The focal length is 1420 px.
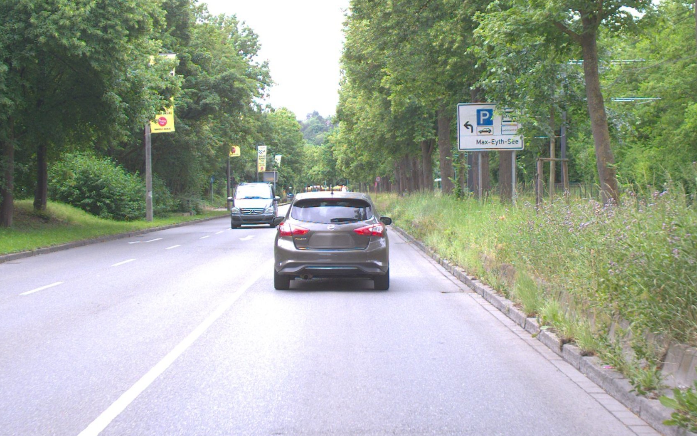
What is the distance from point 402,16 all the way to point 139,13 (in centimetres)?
948

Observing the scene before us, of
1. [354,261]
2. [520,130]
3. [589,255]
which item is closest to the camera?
[589,255]

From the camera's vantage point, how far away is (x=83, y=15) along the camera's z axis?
42567mm

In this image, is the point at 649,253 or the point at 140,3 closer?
the point at 649,253

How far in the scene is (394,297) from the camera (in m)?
20.3

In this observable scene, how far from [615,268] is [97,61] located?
35969 mm

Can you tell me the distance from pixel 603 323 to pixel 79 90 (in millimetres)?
38368

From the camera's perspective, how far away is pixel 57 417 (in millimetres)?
9612

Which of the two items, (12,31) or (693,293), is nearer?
(693,293)

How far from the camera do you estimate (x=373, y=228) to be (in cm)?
2078

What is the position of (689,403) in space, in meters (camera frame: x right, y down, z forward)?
(2.10, 1.13, 8.74)

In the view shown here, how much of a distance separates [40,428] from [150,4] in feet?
121

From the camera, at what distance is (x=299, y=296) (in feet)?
66.4

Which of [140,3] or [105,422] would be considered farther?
[140,3]

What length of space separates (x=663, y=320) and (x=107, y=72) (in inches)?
1539

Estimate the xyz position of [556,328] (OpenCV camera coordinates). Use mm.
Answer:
(2090, 1100, 14288)

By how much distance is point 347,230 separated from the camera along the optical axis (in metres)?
20.8

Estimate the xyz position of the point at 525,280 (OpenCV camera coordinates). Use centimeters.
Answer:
(225, 79, 1813)

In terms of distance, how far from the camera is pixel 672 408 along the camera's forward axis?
8404 millimetres

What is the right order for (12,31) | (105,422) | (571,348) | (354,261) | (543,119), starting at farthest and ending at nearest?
1. (12,31)
2. (543,119)
3. (354,261)
4. (571,348)
5. (105,422)

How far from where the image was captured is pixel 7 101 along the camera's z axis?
43.6m

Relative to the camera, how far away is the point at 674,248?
1145cm

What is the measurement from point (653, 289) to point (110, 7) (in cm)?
3445
